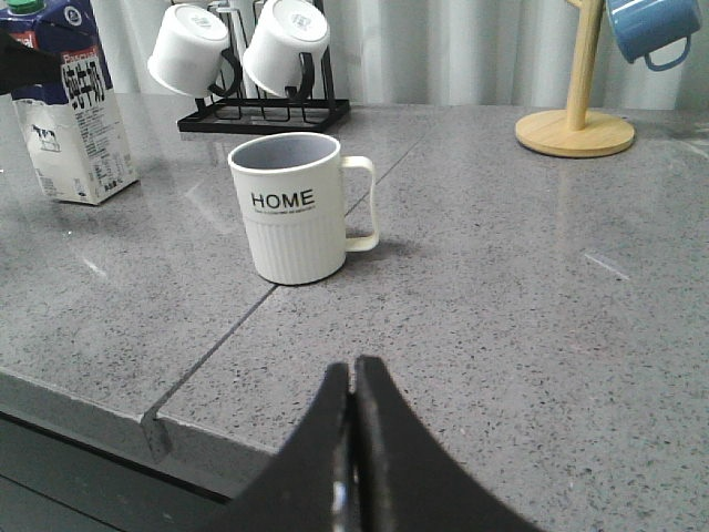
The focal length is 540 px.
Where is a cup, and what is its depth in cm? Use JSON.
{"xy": [286, 174], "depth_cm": 36.8}
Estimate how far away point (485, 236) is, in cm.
46.1
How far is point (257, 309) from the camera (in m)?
0.399
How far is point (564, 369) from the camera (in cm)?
32.0
